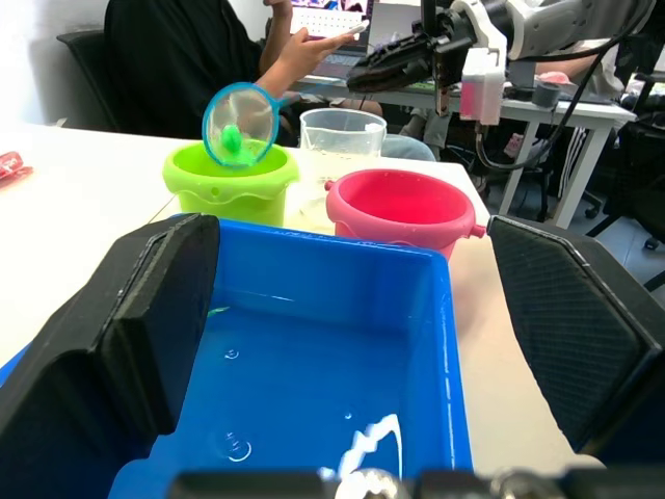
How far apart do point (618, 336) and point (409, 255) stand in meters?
0.207

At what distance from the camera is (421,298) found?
0.267m

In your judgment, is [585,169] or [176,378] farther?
[585,169]

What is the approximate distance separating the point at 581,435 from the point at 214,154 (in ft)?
1.125

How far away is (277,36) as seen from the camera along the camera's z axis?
3.298 feet

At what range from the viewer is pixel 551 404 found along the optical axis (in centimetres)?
7.5

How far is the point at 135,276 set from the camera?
64mm

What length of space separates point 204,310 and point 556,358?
0.069 m

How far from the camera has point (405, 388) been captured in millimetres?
249

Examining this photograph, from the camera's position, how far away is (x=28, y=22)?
81.4cm

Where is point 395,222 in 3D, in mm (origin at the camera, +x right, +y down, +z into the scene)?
(43, -16, 277)

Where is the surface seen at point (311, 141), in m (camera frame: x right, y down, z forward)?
(-0.021, -0.102, 0.397)

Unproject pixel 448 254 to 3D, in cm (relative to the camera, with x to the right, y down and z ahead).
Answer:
(8.5, 0.6, 29.8)

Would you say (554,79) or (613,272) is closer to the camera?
(613,272)

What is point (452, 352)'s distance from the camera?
7.67 inches

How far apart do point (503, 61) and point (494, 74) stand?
0.050 ft

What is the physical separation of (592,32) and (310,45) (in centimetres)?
65.6

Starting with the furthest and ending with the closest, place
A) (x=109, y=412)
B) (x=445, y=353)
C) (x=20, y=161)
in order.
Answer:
(x=20, y=161) > (x=445, y=353) > (x=109, y=412)

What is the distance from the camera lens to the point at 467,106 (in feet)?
0.992

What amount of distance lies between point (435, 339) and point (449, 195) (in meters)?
0.169

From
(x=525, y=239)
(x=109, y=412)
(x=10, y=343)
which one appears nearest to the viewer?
(x=109, y=412)

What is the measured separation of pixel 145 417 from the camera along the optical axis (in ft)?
0.214

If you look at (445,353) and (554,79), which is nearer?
(445,353)
